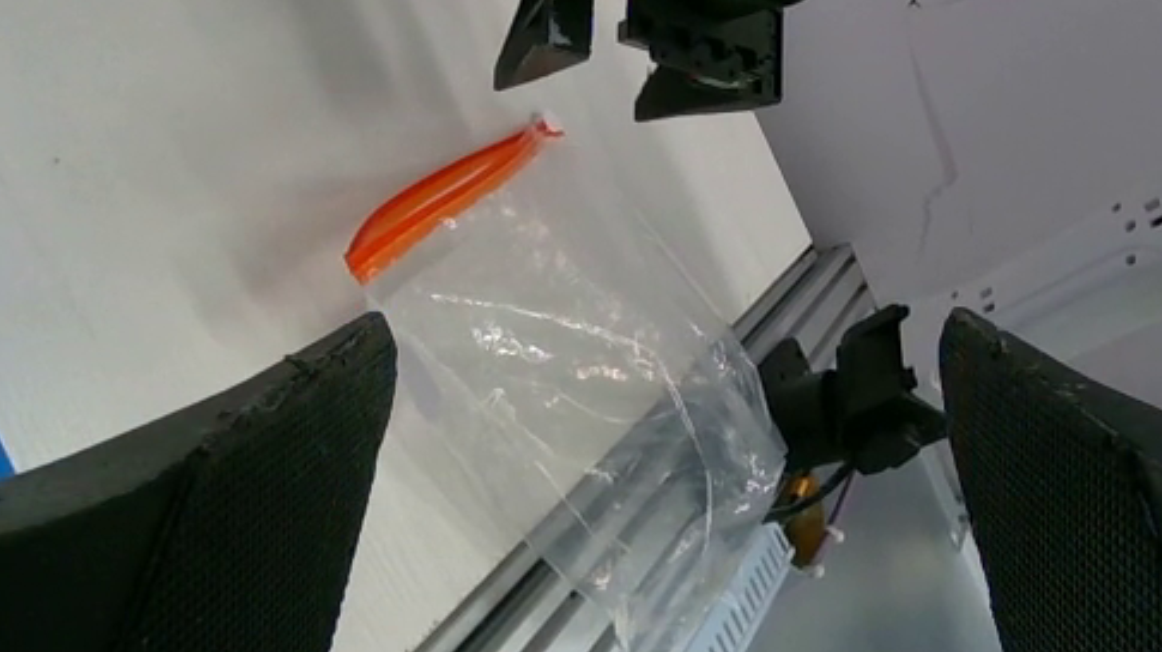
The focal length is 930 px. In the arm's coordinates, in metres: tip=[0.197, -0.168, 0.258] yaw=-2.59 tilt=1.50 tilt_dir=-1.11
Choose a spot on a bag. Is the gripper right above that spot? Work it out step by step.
Bag: pixel (573, 375)
Spot straight below the gripper: (1, 537)
Offset right in the image ≈ 0.255 m
Offset up in the image ≈ 0.141 m
Image right, in the arm's axes = (cos(yaw), sin(yaw)) = (cos(-2.59), sin(-2.59)) = (-0.852, -0.524)
Image up, in the arm's axes = (-sin(yaw), cos(yaw)) = (0.524, -0.852)
Move = offset right × image right + offset up × image up = 0.255 × (-0.852, -0.524) + 0.141 × (0.524, -0.852) = (-0.143, -0.254) m
Goal = tip + move = (0.197, -0.168) + (-0.143, -0.254) = (0.054, -0.422) m
Distance to move = √((-0.143)² + (-0.254)²) = 0.291 m
Lined up (within 0.02 m)? 0.291 ≥ 0.02, so no
